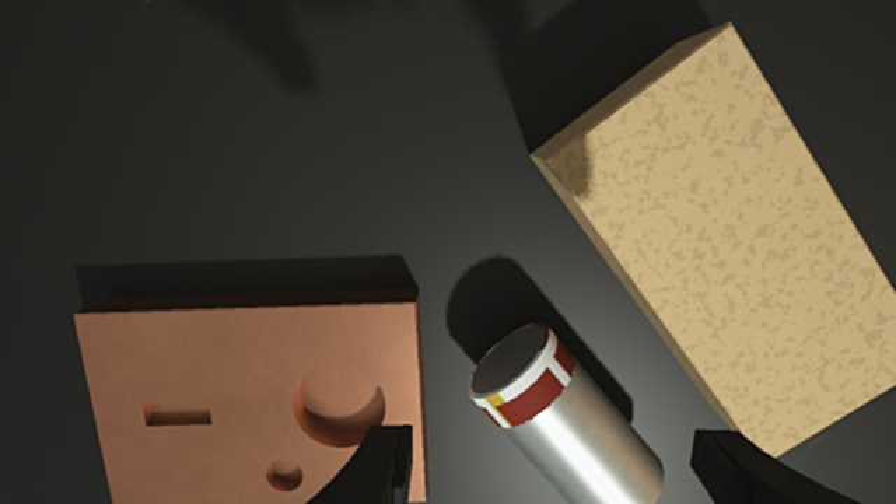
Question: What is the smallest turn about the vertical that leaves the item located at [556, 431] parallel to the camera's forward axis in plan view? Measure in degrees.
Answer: 43°

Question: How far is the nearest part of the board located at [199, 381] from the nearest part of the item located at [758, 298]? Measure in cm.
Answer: 5.6 centimeters

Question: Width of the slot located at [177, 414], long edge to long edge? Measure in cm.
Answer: 0.8 centimeters

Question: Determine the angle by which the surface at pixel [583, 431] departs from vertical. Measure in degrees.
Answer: 69°

